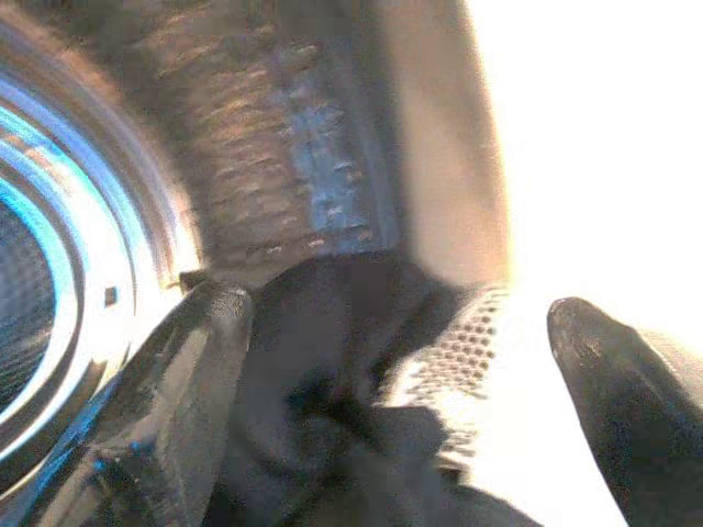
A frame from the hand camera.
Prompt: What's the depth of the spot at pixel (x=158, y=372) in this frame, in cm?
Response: about 6.4cm

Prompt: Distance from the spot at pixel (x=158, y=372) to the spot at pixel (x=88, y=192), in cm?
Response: about 53.7cm

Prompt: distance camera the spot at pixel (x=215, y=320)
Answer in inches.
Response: about 3.1in

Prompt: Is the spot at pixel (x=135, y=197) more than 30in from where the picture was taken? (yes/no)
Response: no

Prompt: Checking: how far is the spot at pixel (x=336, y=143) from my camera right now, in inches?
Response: about 15.0in

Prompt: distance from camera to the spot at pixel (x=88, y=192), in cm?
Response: about 51.2cm

